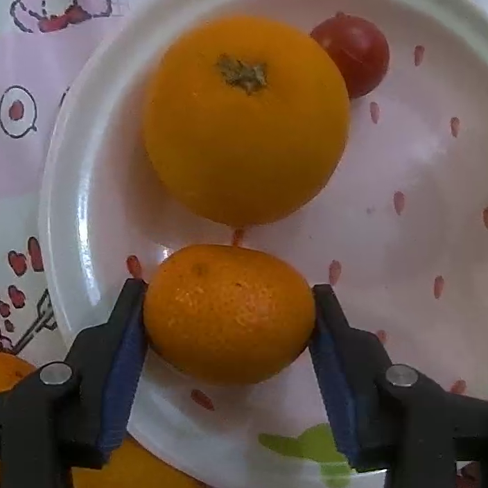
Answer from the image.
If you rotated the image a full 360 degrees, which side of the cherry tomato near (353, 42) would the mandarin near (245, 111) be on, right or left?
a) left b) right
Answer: a)
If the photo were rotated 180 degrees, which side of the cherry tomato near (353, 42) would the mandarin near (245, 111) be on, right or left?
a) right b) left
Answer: a)
